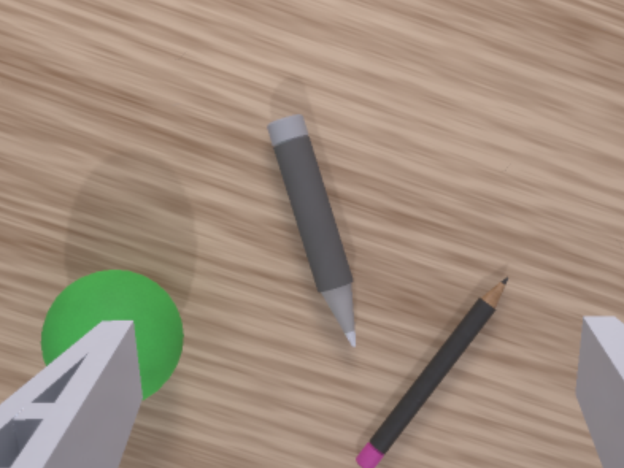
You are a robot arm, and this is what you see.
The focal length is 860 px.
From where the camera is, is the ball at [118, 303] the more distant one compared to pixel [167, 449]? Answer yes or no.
No
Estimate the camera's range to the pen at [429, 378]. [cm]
Around 38.1 cm
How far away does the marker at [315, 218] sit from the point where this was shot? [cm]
Around 37.1 cm
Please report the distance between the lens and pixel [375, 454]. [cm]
Around 38.2 cm
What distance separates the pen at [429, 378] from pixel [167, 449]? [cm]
Around 12.2 cm
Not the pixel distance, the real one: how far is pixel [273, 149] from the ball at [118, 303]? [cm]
Around 9.5 cm
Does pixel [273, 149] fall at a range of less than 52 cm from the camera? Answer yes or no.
Yes
